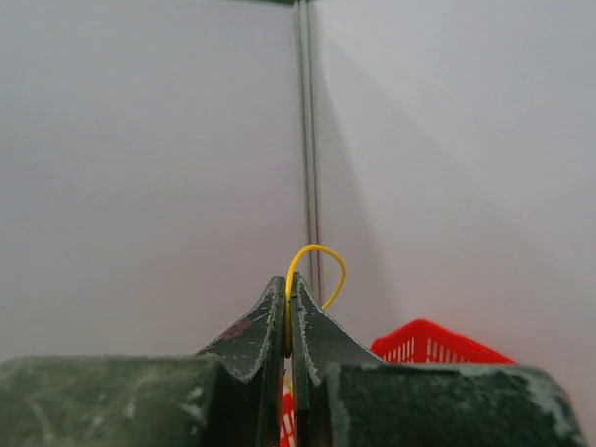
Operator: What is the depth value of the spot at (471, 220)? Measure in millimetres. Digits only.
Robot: 746
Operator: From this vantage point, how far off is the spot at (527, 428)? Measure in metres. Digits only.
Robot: 0.030
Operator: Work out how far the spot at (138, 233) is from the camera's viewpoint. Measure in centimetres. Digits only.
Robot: 74.1
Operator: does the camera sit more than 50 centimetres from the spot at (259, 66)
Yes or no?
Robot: Yes
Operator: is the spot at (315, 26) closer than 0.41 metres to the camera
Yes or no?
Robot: No
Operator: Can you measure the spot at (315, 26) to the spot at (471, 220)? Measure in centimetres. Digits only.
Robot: 56.1
